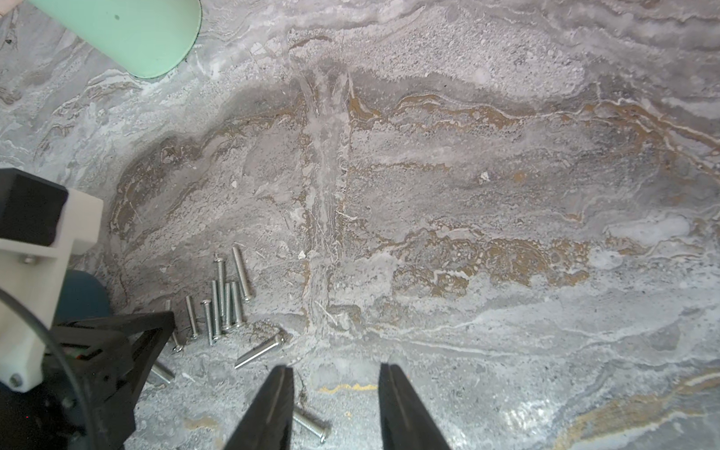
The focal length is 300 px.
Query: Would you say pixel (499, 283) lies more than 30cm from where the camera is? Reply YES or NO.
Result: NO.
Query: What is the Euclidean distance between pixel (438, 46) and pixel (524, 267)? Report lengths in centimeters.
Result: About 16.7cm.
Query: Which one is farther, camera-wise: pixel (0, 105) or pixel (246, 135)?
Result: Pixel (0, 105).
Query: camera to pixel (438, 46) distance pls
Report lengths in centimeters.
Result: About 23.7cm.
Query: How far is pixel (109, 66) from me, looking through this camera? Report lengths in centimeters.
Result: About 31.3cm.
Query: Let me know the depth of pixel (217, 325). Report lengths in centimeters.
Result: About 23.9cm.
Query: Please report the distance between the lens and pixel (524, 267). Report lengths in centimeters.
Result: About 20.5cm.
